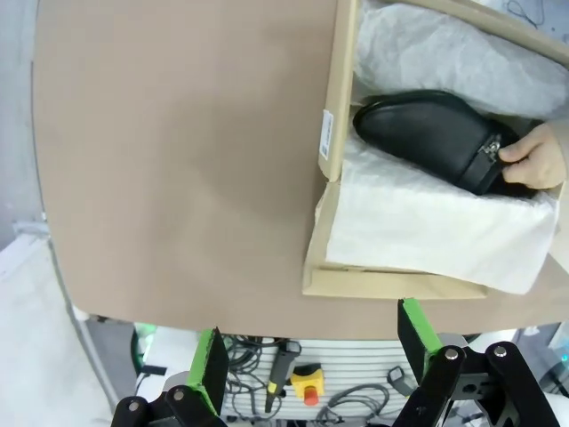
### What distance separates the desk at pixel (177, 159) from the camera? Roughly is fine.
43 centimetres

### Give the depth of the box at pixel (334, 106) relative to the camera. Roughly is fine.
31 centimetres

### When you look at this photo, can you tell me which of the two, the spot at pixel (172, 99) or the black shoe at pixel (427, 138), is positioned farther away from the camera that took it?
the spot at pixel (172, 99)

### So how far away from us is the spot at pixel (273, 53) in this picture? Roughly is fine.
38 centimetres

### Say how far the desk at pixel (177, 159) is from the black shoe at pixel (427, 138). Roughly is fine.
33 centimetres

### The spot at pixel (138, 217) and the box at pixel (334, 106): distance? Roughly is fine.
34 centimetres

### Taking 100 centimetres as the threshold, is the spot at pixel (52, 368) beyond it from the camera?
yes

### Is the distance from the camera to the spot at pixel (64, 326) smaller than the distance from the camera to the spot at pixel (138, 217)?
no

